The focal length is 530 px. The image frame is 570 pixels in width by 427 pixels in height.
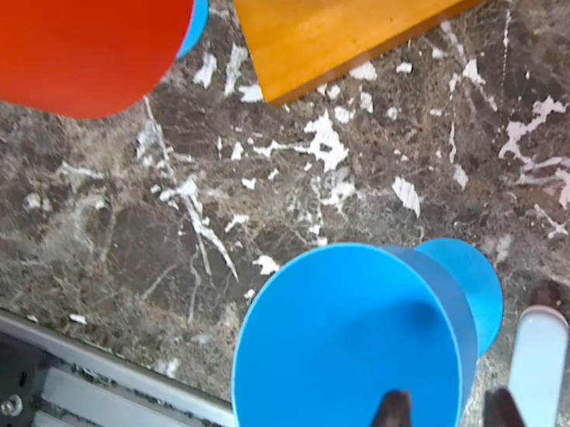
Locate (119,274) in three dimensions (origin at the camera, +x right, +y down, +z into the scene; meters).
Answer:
(-0.113, 0.038, 0.457)

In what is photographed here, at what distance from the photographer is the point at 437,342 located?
0.267 m

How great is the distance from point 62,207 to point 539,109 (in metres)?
0.375

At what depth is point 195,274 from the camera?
0.425 m

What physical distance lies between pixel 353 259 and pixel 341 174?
6.32 inches

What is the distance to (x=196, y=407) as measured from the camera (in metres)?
0.420

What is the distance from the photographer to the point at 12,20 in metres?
0.168

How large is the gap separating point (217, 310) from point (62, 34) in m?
0.263

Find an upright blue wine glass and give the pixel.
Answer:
(347, 365)

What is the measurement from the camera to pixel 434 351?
0.862 feet

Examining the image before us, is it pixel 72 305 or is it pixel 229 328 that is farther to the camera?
pixel 72 305

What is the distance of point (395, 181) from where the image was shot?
13.76 inches

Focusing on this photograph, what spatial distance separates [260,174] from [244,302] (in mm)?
84

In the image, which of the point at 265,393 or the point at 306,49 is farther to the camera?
the point at 306,49

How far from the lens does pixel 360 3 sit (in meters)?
0.342

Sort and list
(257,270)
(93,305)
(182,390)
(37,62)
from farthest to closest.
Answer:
(93,305)
(182,390)
(257,270)
(37,62)

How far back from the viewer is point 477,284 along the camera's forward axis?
0.967 feet

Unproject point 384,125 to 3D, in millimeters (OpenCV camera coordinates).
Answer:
(68, -56, 354)
